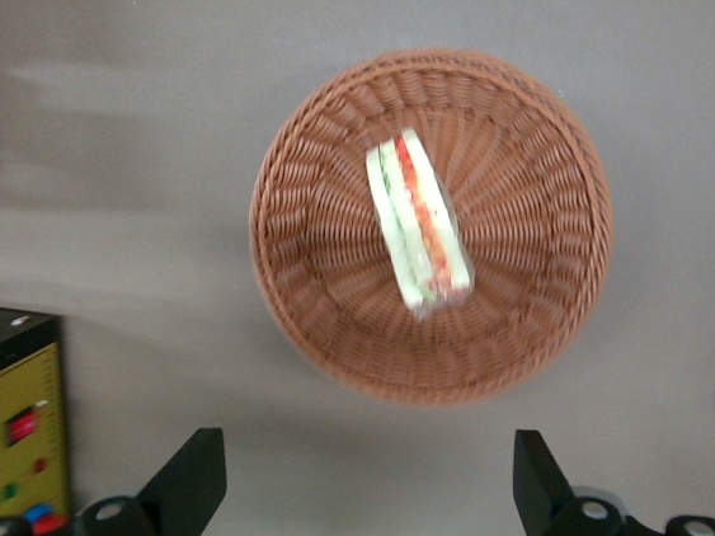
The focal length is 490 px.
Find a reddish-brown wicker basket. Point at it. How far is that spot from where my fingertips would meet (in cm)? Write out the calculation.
Where the fingertips would meet: at (373, 436), depth ≈ 16.3 cm
Reddish-brown wicker basket: at (306, 286), depth ≈ 44.5 cm
Forward = object depth − fingertip depth = 44.5 − 16.3 = 28.2 cm
Right of the fingertips ≈ -8.1 cm
Down from the fingertips ≈ -4.5 cm
Straight-line distance = √(forward² + right² + down²) = √(28.2² + (-8.1)² + (-4.5)²) = 29.7 cm
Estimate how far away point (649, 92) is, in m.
0.417
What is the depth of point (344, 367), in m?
0.438
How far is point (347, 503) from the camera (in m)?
0.532
